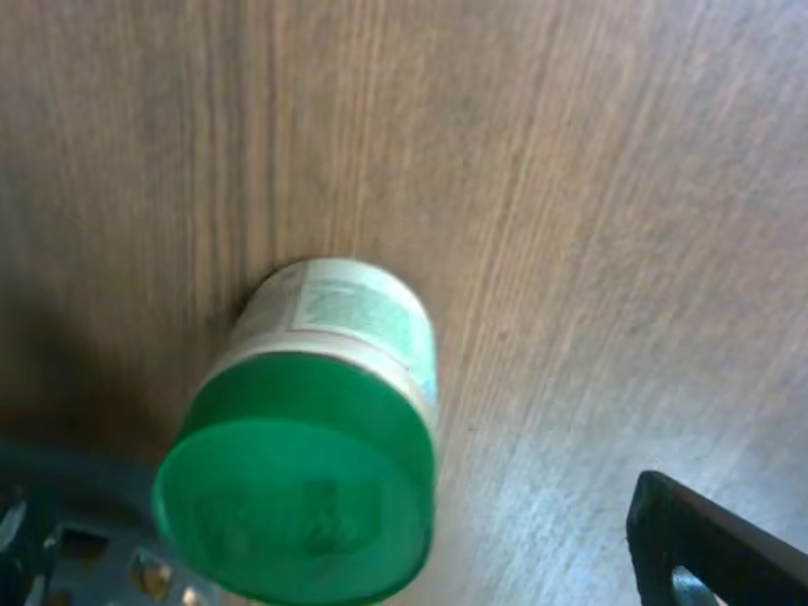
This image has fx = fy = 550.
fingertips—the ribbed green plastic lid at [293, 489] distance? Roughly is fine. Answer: The gap is 3 cm.
